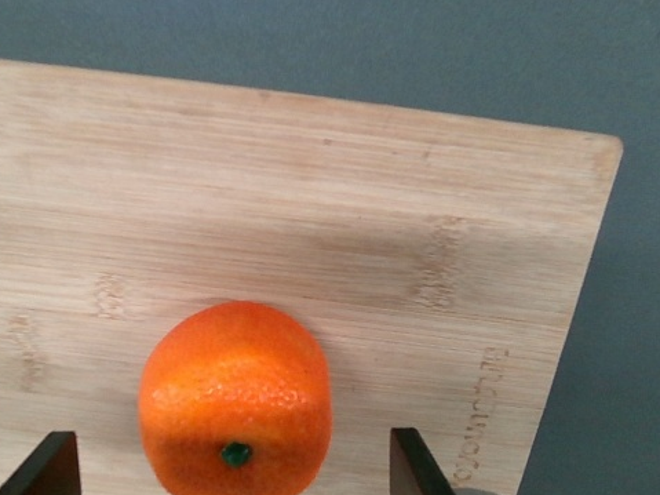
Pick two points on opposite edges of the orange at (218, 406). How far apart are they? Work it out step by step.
Actual size ≈ 6.2 cm
Edge pixels: (138, 406), (330, 406)
Apparent size = 330 - 138 = 192 px
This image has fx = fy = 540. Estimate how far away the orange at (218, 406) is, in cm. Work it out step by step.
Depth = focal length · actual size / apparent size = 540 · 6.2 / 192 = 17.4 cm
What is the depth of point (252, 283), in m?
0.205
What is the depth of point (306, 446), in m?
0.168
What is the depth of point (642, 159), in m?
0.201
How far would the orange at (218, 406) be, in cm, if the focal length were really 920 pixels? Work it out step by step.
Depth = focal length · actual size / apparent size = 920 · 6.2 / 192 = 29.7 cm
